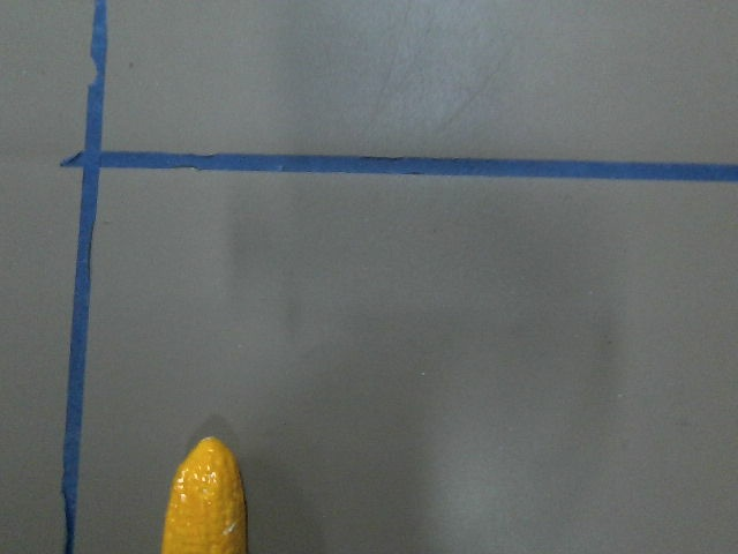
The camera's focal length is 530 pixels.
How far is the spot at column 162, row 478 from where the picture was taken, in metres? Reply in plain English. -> In this image, the depth of the spot at column 162, row 478 is roughly 0.302 m.
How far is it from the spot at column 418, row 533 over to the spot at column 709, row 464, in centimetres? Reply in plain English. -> The estimated distance from the spot at column 709, row 464 to the spot at column 418, row 533 is 16.3 cm.
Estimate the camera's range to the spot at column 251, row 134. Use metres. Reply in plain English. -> The spot at column 251, row 134 is at a depth of 0.306 m.
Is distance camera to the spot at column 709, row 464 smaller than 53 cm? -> yes
